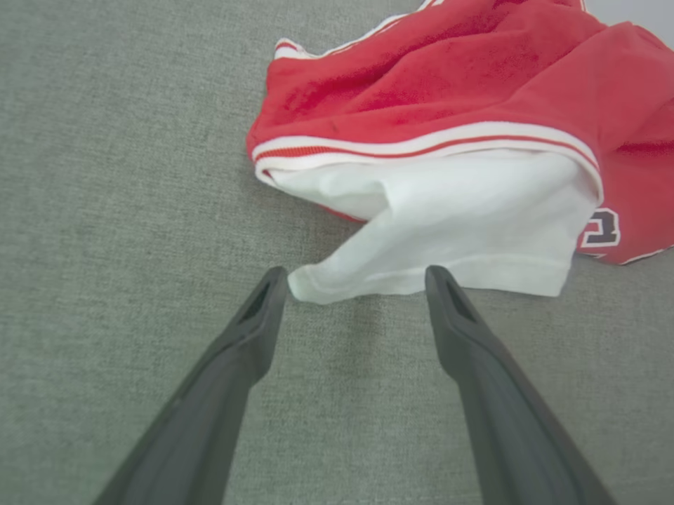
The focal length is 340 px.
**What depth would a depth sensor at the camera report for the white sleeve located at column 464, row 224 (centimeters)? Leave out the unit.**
12.5

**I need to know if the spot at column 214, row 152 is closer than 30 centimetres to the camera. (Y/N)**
Y.

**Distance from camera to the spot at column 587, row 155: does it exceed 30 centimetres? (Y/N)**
N.

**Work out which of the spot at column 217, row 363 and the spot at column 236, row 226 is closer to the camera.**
spot at column 217, row 363

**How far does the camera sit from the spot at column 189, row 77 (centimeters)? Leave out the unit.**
15.6

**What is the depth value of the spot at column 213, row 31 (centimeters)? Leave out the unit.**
17.0

